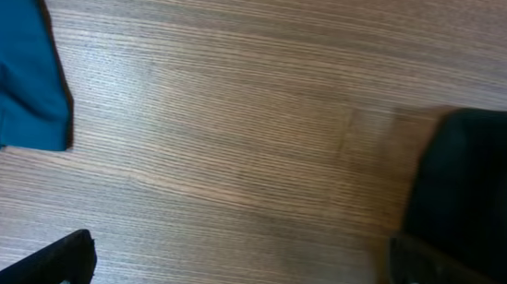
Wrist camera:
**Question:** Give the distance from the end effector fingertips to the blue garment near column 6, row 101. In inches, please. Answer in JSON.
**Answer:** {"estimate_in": 8.9}

